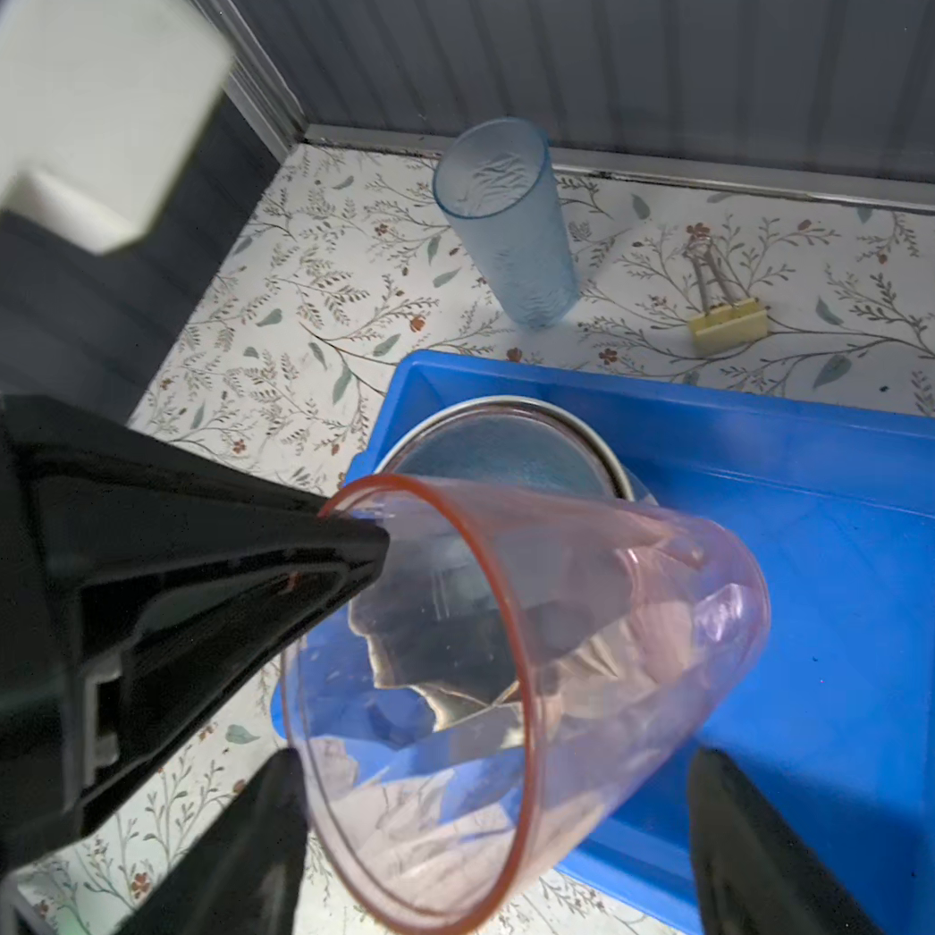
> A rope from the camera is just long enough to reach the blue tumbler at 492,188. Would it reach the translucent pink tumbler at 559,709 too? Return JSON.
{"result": "yes"}
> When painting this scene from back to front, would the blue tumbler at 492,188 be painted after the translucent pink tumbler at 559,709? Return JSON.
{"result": "no"}
